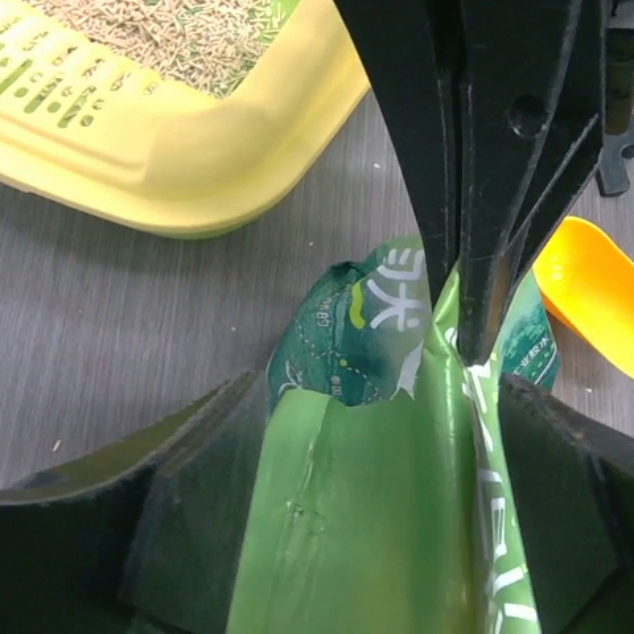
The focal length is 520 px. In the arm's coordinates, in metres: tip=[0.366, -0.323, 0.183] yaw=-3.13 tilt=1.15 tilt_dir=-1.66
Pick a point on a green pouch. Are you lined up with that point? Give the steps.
Green pouch: at (382, 531)
Spot straight below the gripper: (353, 401)
Error right in the image ≈ 0.003 m
Error up in the image ≈ -0.041 m
Image right, in the arm's axes = (cos(yaw), sin(yaw)) = (cos(-3.13), sin(-3.13)) = (-1.000, -0.012)
Image up, in the arm's axes = (-sin(yaw), cos(yaw)) = (0.012, -1.000)
Move = error right * image right + error up * image up = 0.003 * (-1.000, -0.012) + (-0.041) * (0.012, -1.000) = (-0.003, 0.041) m
Goal = tip + move = (0.366, -0.323) + (-0.003, 0.041) = (0.363, -0.282) m
Distance to move = sqrt((-0.003)^2 + 0.041^2) = 0.041 m
Lined up (within 0.02 m)? 0.041 >= 0.02, so no
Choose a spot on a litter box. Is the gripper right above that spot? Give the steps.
Litter box: at (82, 128)
Spot straight below the gripper: (353, 401)
Error right in the image ≈ -0.111 m
Error up in the image ≈ 0.107 m
Image right, in the arm's axes = (cos(yaw), sin(yaw)) = (cos(-3.13), sin(-3.13)) = (-1.000, -0.012)
Image up, in the arm's axes = (-sin(yaw), cos(yaw)) = (0.012, -1.000)
Move = error right * image right + error up * image up = -0.111 * (-1.000, -0.012) + 0.107 * (0.012, -1.000) = (0.112, -0.106) m
Goal = tip + move = (0.366, -0.323) + (0.112, -0.106) = (0.478, -0.429) m
Distance to move = sqrt(0.112^2 + (-0.106)^2) = 0.154 m
Lined up (within 0.02 m)? 0.154 >= 0.02, so no
